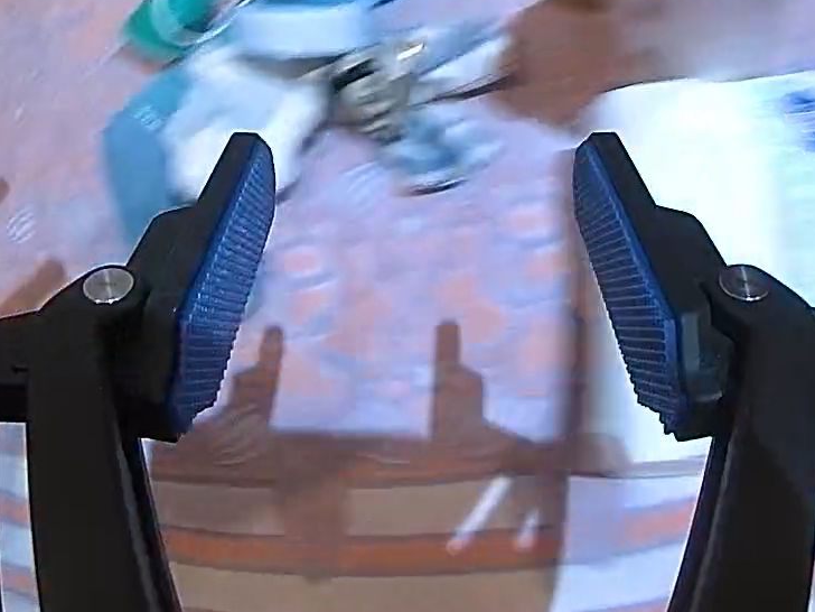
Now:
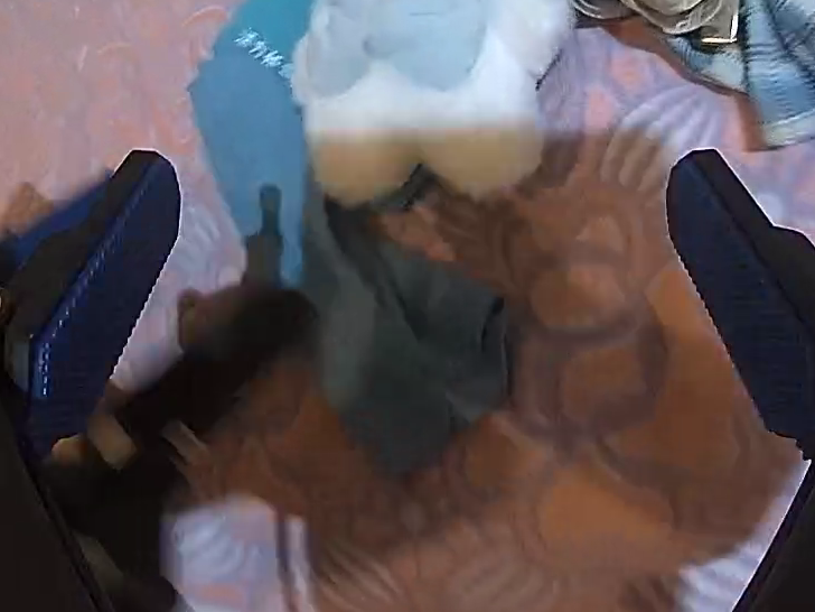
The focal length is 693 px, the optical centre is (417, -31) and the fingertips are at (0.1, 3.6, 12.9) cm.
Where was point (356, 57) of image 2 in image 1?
[205, 118]
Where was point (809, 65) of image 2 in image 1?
[438, 151]
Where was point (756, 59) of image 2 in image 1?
[411, 147]
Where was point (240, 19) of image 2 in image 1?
[137, 102]
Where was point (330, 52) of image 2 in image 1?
[191, 115]
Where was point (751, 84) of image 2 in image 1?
[406, 158]
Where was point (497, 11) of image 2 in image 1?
[282, 104]
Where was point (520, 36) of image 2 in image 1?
[291, 117]
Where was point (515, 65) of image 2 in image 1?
[286, 131]
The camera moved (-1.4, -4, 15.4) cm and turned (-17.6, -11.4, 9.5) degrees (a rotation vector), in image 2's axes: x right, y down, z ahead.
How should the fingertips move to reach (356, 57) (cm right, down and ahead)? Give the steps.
Match in image 1: (205, 118)
Lens distortion: too large to triangulate
Depth ≈ 16.1 cm
Right of the camera = (x - centre x) · depth / focal length = (356 - 417) · 16.1 / 693 = -1.4 cm
Down from the camera = (y - centre y) · depth / focal length = (57 - (-31)) · 16.1 / 693 = 2.0 cm
Offset = (right, down, depth) - fingertips = (-1.4, 2.0, 16.1) - (0.1, 3.6, 12.9) = (-1.5, -1.6, 3.2) cm
Is that point where the fingertips would close? no
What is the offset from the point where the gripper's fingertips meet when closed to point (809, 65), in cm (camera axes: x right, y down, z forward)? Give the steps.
Match in image 1: (438, 151)
Lens distortion: too large to triangulate
Depth ≈ 13.0 cm
Right of the camera ≈ 8.4 cm
Down from the camera ≈ 2.0 cm
Offset = (right, down, depth) - fingertips = (8.4, 2.0, 13.0) - (0.1, 3.6, 12.9) = (8.3, -1.6, 0.1) cm
Is that point where the fingertips would close? no
